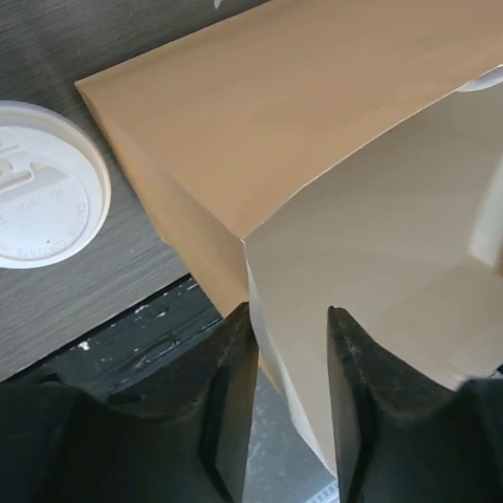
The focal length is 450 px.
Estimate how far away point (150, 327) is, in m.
0.419
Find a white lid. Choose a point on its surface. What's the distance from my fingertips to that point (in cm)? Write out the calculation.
Where the fingertips would meet: at (291, 308), depth ≈ 14.9 cm
White lid: at (9, 168), depth ≈ 22.1 cm
Forward = object depth - fingertip depth = 22.1 - 14.9 = 7.2 cm
Right of the fingertips ≈ -14.0 cm
Down from the fingertips ≈ -6.0 cm
Total distance = √(forward² + right² + down²) = √(7.2² + (-14.0)² + (-6.0)²) = 16.8 cm
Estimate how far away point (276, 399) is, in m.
0.547
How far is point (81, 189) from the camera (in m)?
0.244
